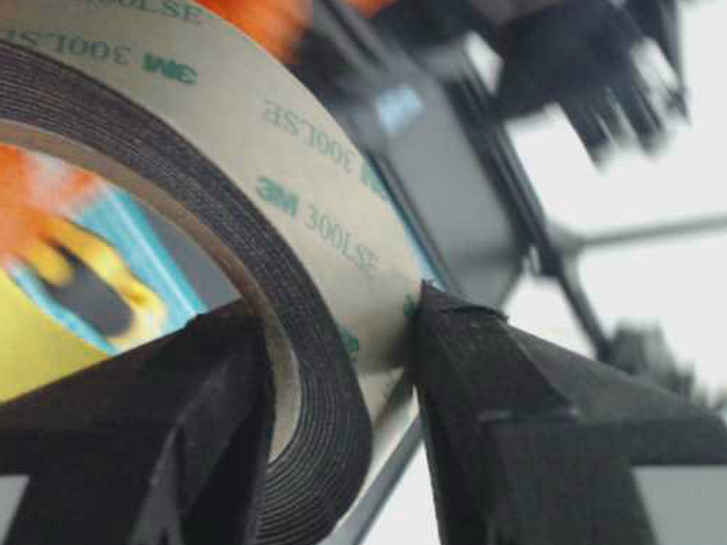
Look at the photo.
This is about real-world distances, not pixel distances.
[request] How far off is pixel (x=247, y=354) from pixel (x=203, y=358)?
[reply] It comes to 18 millimeters.
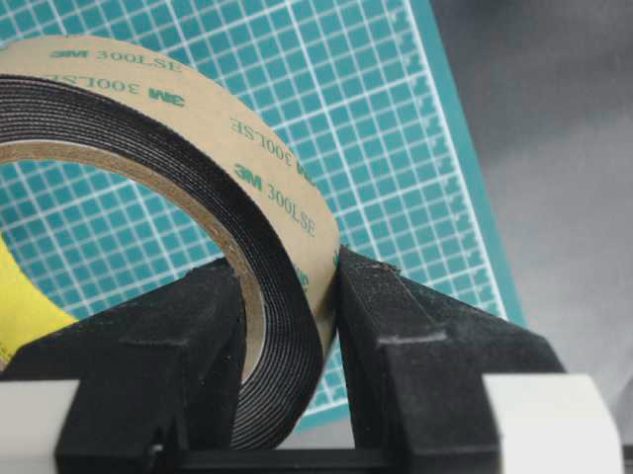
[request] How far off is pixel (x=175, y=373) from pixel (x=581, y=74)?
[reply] It comes to 263 millimeters.
